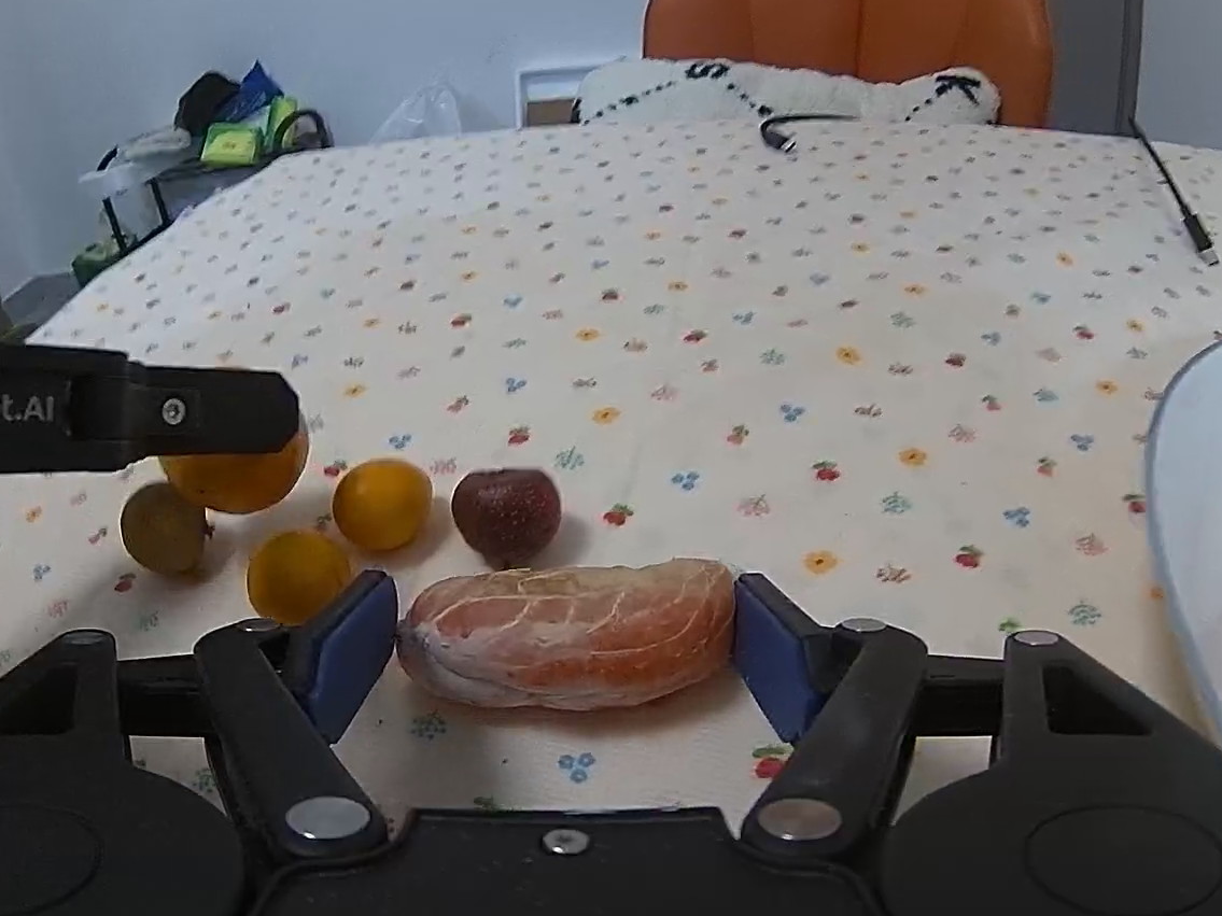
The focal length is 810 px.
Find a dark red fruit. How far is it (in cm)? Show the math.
Pixel: (504, 510)
Edges: (453, 519), (561, 519)
Size in pixels = 561 - 453 = 108 px
Real size ≈ 2.6 cm
Distance = focal length * real size / size in pixels = 810 * 2.6 / 108 = 19.5 cm
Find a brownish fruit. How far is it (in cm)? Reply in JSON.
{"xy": [166, 531], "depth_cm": 19.2}
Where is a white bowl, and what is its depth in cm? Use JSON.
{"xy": [1190, 481], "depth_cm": 14.0}
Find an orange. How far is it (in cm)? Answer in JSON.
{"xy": [236, 479], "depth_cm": 17.7}
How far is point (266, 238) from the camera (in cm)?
40.8
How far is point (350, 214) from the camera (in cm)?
41.5
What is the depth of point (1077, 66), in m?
1.347
